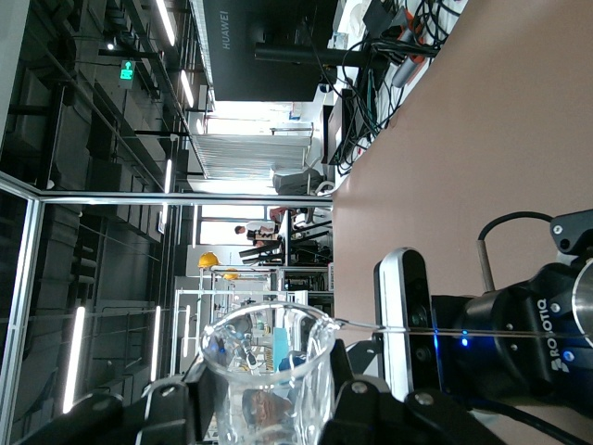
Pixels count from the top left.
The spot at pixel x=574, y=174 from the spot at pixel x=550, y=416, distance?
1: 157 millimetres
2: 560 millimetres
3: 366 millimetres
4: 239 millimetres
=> 4
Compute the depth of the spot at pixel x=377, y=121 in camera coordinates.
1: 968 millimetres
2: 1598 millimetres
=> 1
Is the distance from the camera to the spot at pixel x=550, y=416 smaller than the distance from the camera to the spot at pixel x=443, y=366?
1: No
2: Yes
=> 1
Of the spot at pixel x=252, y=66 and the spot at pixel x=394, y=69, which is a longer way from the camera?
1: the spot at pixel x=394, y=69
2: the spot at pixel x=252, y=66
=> 2
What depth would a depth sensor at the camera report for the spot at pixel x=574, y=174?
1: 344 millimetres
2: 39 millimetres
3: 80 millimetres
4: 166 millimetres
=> 1
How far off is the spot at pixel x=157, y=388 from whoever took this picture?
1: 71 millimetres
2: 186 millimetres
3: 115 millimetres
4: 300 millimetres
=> 3
